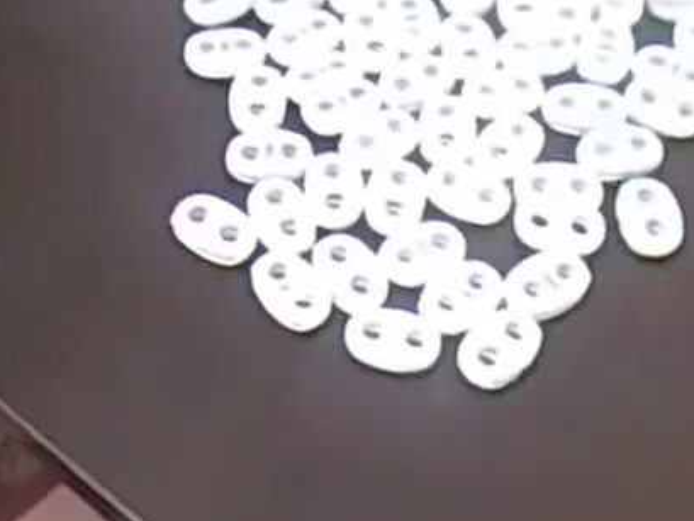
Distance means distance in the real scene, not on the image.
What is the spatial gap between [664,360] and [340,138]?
0.099 m

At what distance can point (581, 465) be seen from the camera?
312 millimetres

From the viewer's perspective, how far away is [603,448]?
0.314m

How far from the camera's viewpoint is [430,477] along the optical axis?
0.306 m

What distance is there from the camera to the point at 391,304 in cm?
32.3

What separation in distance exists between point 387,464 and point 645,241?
92 millimetres

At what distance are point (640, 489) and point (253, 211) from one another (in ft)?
0.374

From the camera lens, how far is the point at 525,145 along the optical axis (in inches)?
14.00

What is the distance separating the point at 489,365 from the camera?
31.7 centimetres

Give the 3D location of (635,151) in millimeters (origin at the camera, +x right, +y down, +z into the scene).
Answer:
(76, -29, 356)

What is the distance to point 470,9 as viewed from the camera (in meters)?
0.381

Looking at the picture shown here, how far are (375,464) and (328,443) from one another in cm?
1.2

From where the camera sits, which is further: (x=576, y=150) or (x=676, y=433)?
(x=576, y=150)

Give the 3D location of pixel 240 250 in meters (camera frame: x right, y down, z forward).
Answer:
(-0.027, -0.003, 0.328)

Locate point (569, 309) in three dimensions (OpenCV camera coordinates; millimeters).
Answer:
(54, 12, 329)

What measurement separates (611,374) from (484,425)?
0.114 feet

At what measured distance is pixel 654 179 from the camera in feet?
1.150

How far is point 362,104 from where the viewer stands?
0.358 m

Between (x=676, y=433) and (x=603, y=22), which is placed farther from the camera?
(x=603, y=22)

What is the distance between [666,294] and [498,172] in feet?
0.172
